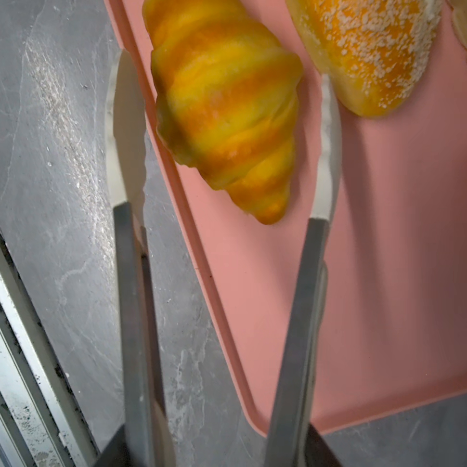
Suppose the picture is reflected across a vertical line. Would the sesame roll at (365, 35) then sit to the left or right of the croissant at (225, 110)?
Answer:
Left.
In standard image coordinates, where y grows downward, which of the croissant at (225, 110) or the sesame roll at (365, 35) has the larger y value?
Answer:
The croissant.
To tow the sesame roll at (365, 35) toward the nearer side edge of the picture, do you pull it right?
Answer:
Yes.
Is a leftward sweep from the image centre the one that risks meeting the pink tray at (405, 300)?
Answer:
No.
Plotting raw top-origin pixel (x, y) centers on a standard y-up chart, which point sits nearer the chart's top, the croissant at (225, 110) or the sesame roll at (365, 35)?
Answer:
The croissant.
